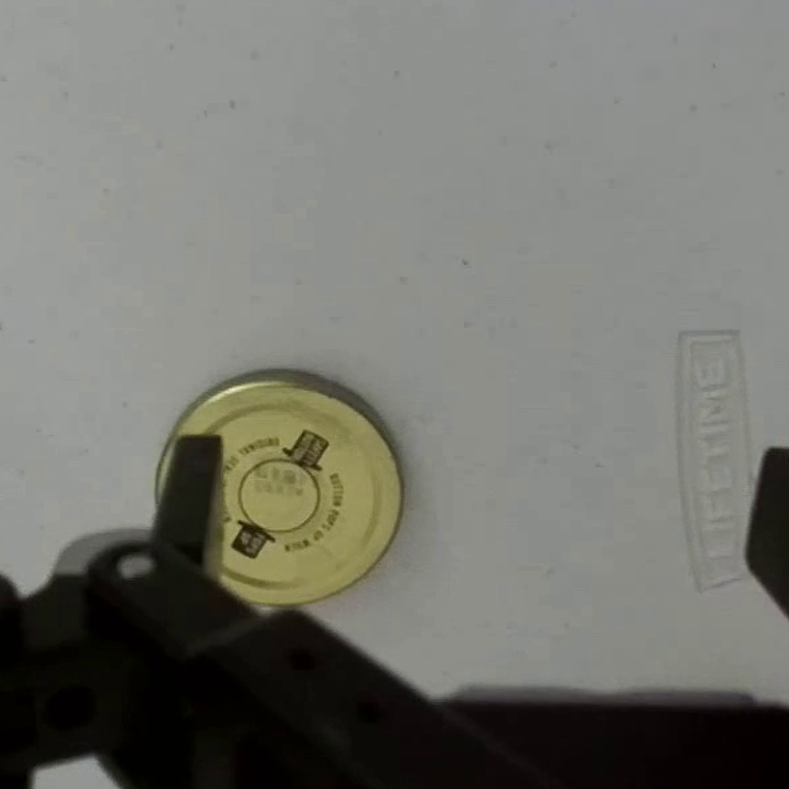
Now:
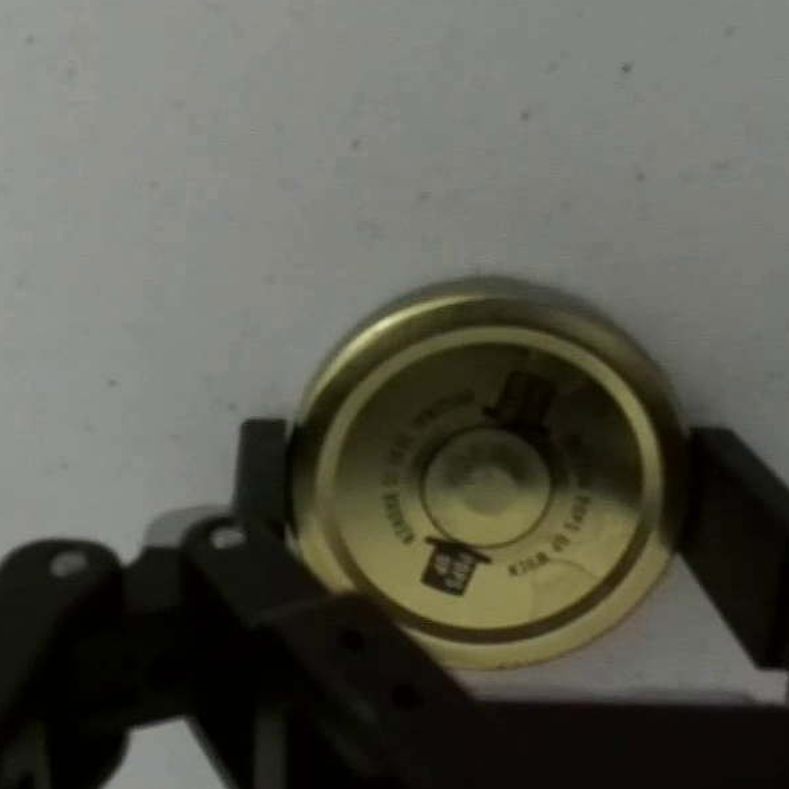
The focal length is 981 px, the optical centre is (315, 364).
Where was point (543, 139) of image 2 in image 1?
[411, 297]
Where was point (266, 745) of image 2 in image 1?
on the gripper
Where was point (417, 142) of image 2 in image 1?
[336, 287]
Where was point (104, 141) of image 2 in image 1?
[143, 259]
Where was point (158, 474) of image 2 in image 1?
[147, 465]
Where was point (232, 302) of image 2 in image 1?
[209, 366]
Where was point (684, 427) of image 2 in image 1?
moved
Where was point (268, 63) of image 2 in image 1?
[251, 229]
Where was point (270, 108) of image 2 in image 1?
[249, 255]
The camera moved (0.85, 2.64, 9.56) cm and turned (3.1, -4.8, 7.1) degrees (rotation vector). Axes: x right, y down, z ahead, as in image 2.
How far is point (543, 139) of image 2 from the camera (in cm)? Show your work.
Match in image 1: (411, 297)
Lens distortion: small
Corrected for the turn = (411, 297) rotated by (-3.1, 4.8, -7.1) degrees = (488, 333)
Disparity in y = 333 - 139 = 194 px
Pixels from centre = 333 - 364 = -31 px
Depth = (focal length * move down - pixels from centre * move ahead) / disparity = (981 * 2.64 - (-31) * 9.56) / 194 = (2589.84 - (-296.36)) / 194 = 2886.2 / 194 = 14.9 cm
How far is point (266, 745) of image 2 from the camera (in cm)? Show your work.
Match in image 1: it moves with the camera, so can't triangulate
Depth ~ 10.1 cm
